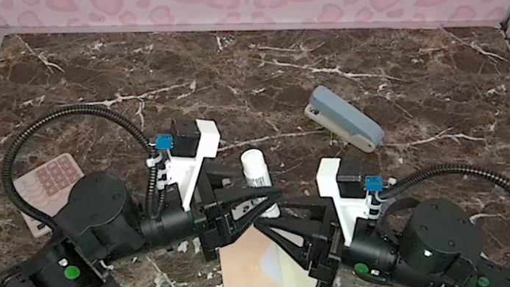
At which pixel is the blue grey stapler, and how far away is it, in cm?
(331, 111), 102.6 cm
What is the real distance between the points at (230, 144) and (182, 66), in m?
0.218
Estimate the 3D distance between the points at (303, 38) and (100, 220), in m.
0.790
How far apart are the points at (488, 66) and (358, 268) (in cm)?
73.4
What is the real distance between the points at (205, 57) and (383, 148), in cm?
40.7
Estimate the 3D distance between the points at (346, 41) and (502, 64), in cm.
32.7
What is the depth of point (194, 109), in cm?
109.8
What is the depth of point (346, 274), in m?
0.885
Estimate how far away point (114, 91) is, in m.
1.127
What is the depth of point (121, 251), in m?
0.583
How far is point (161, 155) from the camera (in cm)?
56.5
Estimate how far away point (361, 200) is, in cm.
56.0
